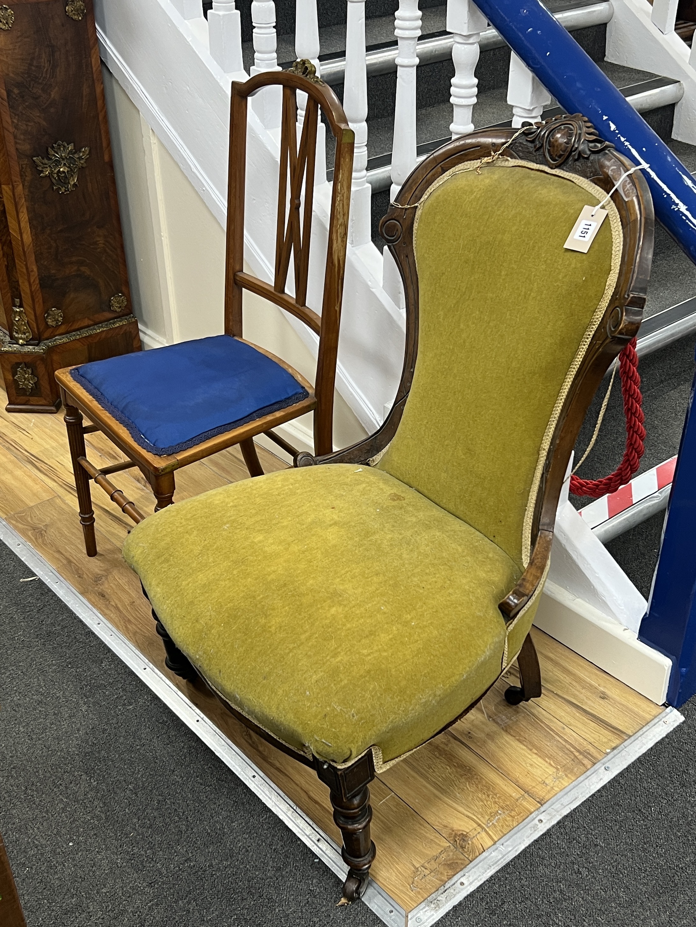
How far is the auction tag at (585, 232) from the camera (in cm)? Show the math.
Opposite edges: (597, 206), (574, 250)
Real span ≈ 7.3 cm
Span in pixels = sqrt((597 - 574)^2 + (250 - 206)^2) = 50 px
Focal length ≈ 910 px
Depth = focal length * real span / span in pixels = 910 * 7.3 / 50 = 132.9 cm
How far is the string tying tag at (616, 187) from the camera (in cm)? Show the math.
Opposite edges: (590, 215), (646, 164)
Real span ≈ 10.9 cm
Span in pixels = sqrt((646 - 590)^2 + (215 - 164)^2) = 76 px
Depth = focal length * real span / span in pixels = 910 * 10.9 / 76 = 130.5 cm
